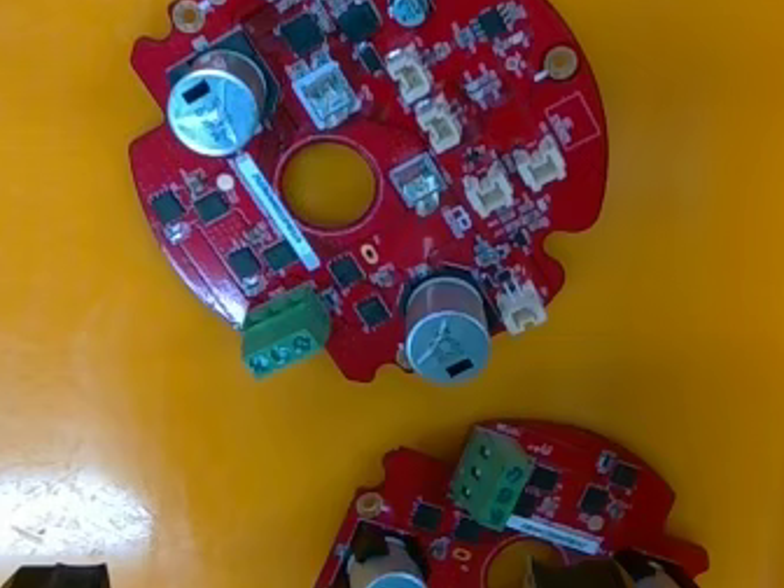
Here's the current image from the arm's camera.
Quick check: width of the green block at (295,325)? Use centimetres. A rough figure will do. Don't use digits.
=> two centimetres
